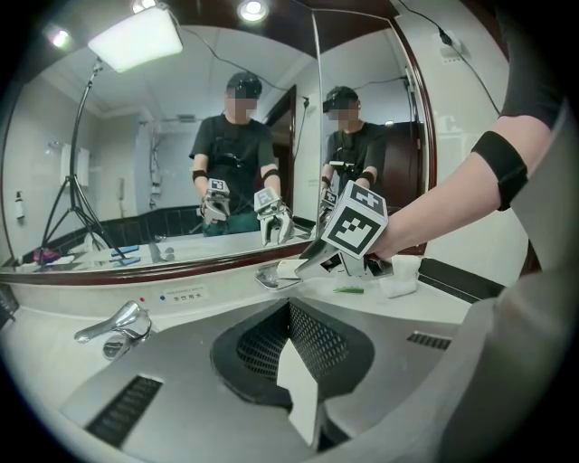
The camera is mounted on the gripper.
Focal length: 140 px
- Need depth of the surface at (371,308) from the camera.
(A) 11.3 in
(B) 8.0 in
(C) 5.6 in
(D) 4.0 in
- (A) 11.3 in
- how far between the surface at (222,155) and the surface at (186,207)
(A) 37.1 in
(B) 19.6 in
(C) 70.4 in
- (C) 70.4 in
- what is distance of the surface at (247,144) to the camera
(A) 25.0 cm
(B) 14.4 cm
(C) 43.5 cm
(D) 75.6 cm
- (D) 75.6 cm
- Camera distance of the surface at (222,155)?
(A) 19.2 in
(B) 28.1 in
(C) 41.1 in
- (B) 28.1 in
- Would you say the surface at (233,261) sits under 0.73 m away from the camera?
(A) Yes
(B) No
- (A) Yes
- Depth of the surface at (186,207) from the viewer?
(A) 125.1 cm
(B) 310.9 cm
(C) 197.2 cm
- (C) 197.2 cm
